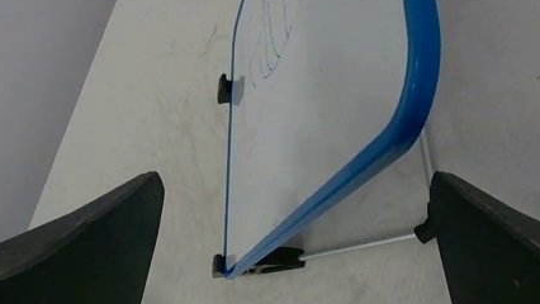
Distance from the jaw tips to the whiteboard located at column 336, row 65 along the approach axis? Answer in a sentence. For the fingertips to be even with the whiteboard located at column 336, row 65, the arm must advance 3.0 centimetres.
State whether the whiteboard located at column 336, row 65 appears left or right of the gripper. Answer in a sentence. For alignment with the whiteboard located at column 336, row 65, the direction of travel is right.
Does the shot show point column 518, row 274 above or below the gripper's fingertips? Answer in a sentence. Point column 518, row 274 appears below the gripper's fingertips in the shot.
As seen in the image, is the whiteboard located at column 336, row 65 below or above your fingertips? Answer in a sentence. The whiteboard located at column 336, row 65 appears above the fingertips in the image.
